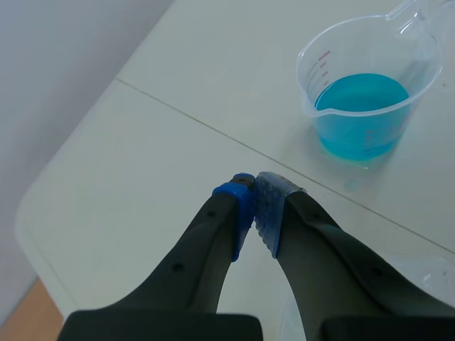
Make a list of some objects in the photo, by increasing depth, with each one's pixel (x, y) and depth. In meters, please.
clear plastic container: [434, 275]; 0.200 m
clear plastic measuring cup: [403, 47]; 0.214 m

